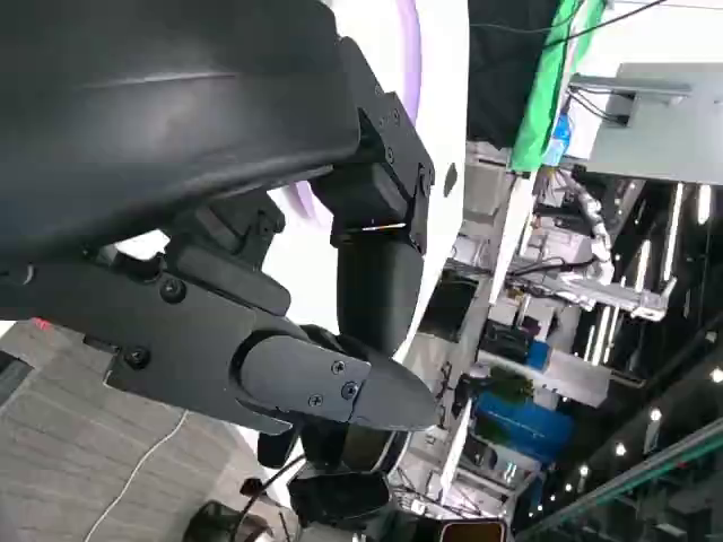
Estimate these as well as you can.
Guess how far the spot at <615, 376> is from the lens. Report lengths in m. 4.444 meters.
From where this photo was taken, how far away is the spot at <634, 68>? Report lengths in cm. 135.9 centimeters.
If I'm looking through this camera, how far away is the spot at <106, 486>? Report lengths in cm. 120.5 centimeters.
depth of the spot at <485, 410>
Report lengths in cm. 487.5 centimeters.
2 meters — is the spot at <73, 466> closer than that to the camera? Yes.
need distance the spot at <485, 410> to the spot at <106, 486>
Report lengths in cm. 428.4 centimeters.
